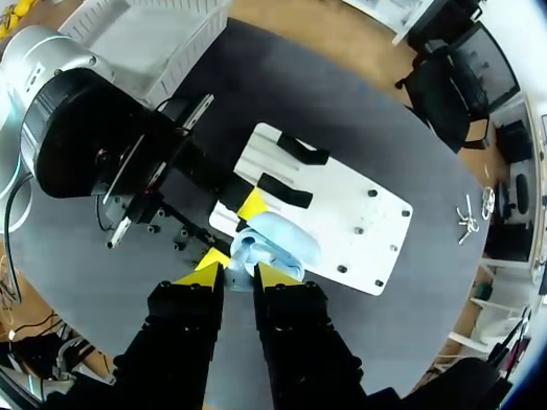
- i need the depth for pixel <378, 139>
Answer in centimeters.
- Roughly 33.6 cm from the viewpoint.
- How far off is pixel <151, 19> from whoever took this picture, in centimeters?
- That's 27.6 cm.
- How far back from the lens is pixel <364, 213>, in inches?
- Around 12.5 in.
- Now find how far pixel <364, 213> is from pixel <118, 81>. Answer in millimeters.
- It comes to 465 mm.
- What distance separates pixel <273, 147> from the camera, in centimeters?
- Approximately 29.7 cm.
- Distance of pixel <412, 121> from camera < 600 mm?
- yes
